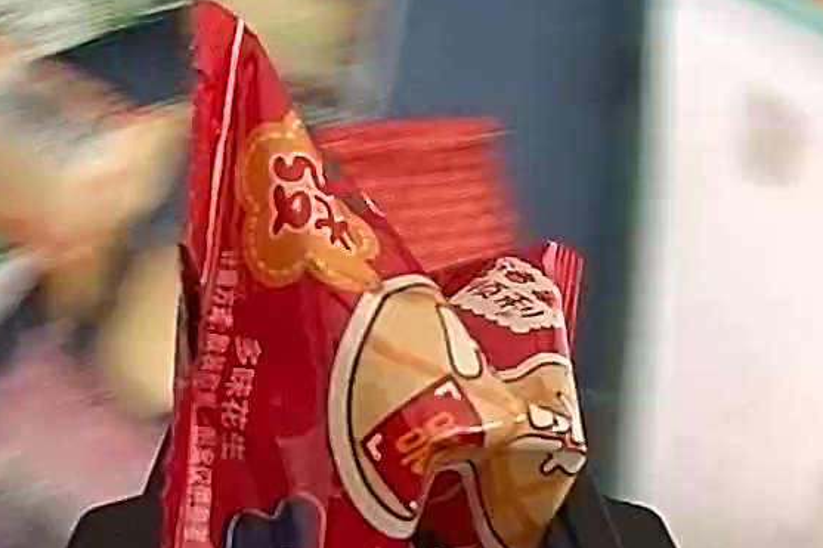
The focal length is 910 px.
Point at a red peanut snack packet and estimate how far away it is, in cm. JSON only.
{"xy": [334, 380], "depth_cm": 8.9}
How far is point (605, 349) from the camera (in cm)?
28.0
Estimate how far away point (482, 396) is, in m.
0.092
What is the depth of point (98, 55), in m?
0.277
